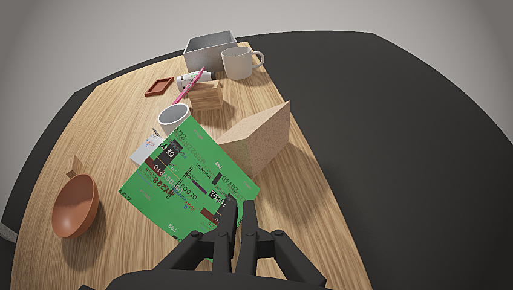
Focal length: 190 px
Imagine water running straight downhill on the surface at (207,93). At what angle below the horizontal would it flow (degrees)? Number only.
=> 90
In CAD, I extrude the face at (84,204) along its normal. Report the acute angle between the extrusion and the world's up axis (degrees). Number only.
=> 0
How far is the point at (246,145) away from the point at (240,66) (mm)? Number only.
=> 380
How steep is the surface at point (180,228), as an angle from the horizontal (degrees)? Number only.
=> 52
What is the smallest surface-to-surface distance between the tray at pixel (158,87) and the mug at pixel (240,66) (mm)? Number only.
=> 215
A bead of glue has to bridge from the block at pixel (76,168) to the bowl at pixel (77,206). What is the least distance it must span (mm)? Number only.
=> 47
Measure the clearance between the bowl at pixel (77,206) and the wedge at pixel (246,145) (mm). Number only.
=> 264
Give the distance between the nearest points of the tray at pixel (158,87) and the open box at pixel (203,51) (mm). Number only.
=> 68
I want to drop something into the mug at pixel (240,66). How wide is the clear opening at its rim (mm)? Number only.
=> 94
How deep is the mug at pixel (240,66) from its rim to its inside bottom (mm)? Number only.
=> 84
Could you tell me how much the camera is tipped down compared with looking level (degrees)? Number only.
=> 47
